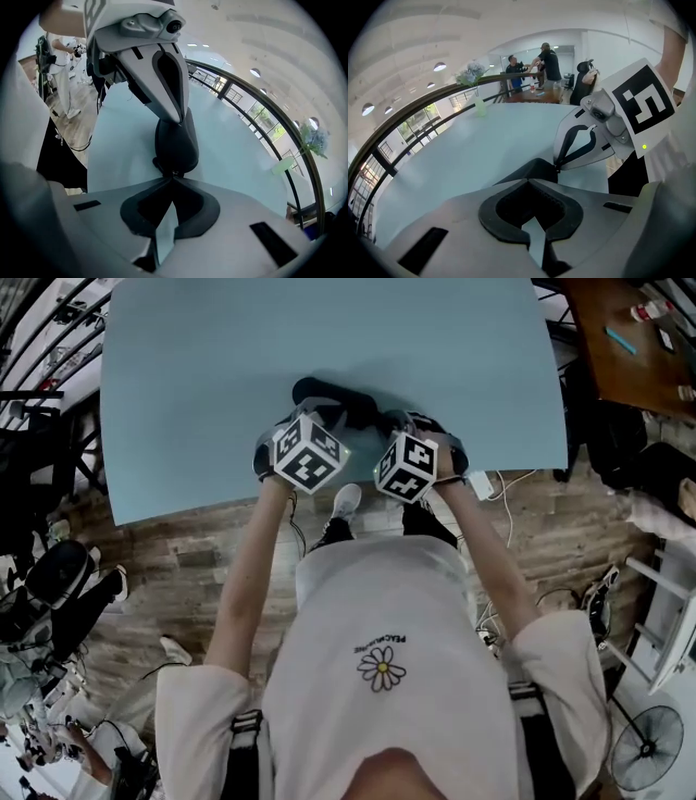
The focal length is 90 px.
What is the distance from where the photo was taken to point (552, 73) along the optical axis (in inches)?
52.84

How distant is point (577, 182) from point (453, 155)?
1.197ft

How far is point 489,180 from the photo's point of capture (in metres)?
0.175

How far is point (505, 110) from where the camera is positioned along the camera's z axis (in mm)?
514

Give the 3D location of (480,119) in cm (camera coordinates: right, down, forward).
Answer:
(-24.1, -11.8, 47.3)

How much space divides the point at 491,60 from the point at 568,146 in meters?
4.769

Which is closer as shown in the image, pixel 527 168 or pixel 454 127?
pixel 527 168

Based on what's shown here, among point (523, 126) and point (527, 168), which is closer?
point (527, 168)

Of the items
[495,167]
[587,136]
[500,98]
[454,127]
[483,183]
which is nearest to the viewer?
[483,183]

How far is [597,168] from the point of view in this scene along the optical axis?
0.146 metres

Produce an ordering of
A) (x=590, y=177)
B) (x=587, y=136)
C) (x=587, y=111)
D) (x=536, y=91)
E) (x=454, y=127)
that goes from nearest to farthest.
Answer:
1. (x=587, y=111)
2. (x=590, y=177)
3. (x=587, y=136)
4. (x=454, y=127)
5. (x=536, y=91)

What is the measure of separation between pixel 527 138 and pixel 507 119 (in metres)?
0.188

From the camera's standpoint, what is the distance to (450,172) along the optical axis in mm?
198

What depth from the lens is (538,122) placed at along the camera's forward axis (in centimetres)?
33.4

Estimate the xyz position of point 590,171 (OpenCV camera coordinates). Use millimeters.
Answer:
(145, 72, 145)

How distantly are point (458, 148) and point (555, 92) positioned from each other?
107.3 cm

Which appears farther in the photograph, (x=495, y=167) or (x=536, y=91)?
(x=536, y=91)

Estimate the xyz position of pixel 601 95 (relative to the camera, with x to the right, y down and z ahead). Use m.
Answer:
(0.086, -0.047, 0.066)

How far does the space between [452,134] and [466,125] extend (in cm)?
9.6

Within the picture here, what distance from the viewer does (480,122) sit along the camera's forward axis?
1.419ft

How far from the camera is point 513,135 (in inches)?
11.41

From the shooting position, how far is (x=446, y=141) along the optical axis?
0.339 meters

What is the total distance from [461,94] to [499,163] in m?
5.425
